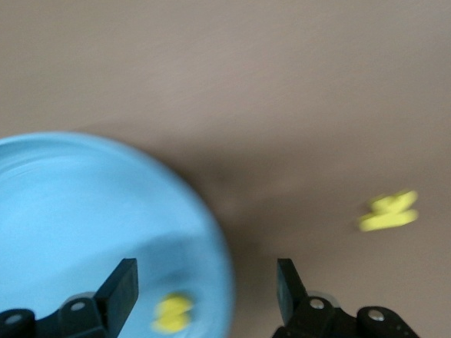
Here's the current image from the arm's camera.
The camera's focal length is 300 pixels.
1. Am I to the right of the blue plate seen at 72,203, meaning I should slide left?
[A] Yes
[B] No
A
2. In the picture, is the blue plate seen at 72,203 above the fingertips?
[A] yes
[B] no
A
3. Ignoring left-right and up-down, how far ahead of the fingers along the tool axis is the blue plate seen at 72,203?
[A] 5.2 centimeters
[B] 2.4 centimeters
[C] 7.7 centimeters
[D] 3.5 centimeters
B
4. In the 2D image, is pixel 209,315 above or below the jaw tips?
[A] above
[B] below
B
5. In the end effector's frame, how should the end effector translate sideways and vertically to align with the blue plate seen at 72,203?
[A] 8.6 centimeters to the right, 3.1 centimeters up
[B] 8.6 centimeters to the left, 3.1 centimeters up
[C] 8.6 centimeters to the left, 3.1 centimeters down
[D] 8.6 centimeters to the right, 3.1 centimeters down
B
